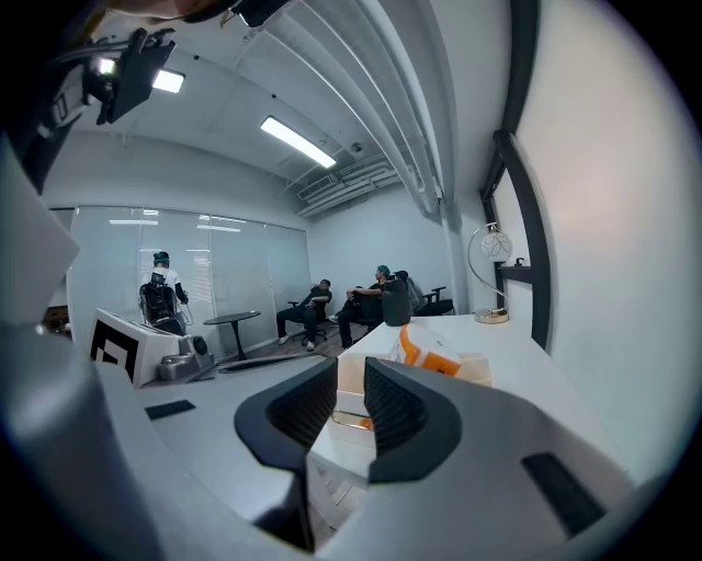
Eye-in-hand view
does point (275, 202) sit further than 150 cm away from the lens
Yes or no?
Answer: Yes
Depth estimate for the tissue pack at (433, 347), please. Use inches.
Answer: 6.8 in or so.
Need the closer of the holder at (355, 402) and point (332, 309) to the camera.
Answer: The holder at (355, 402) is nearer.
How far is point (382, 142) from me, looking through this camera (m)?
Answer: Its depth is about 1.045 m.
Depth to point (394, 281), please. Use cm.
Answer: It's roughly 77.2 cm from the lens.
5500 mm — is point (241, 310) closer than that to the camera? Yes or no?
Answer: Yes
